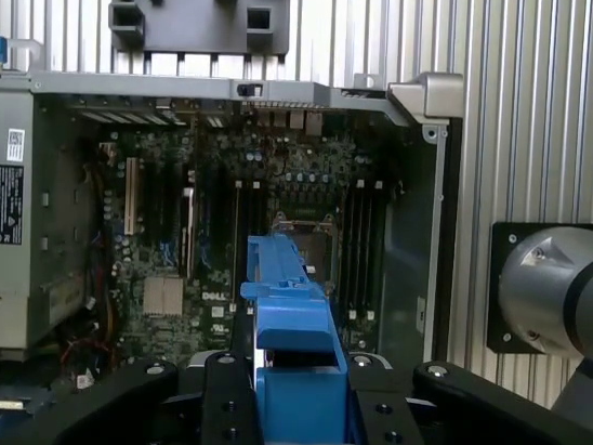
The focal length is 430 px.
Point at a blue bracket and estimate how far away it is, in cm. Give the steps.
Pixel: (301, 397)
Opposite edges: (256, 346), (336, 333)
Apparent span = sqrt((336 - 256)**2 + (346 - 333)**2) = 81 px
True span ~ 2.2 cm
Distance = focal length * true span / apparent span = 430 * 2.2 / 81 = 11.7 cm
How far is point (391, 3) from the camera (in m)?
0.499
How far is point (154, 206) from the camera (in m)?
0.494
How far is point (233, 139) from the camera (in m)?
0.490
